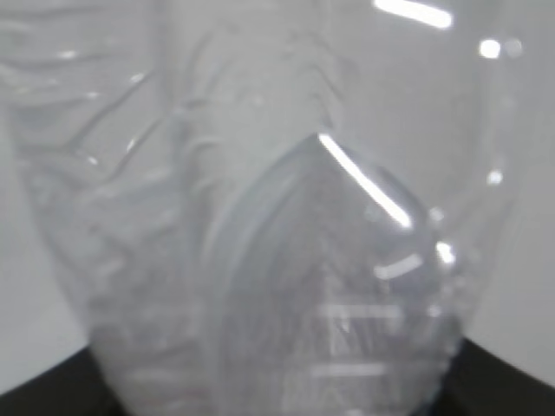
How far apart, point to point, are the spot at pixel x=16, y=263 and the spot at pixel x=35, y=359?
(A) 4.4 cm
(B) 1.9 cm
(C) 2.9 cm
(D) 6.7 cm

(D)

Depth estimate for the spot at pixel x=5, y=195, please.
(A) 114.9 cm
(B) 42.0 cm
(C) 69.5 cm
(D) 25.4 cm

(D)

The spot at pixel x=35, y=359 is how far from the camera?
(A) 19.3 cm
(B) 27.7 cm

(B)

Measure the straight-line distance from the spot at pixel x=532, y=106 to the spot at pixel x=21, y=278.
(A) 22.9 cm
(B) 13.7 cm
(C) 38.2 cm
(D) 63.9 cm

(C)

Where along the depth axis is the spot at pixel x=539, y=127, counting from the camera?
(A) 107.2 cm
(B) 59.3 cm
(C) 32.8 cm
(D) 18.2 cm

(C)

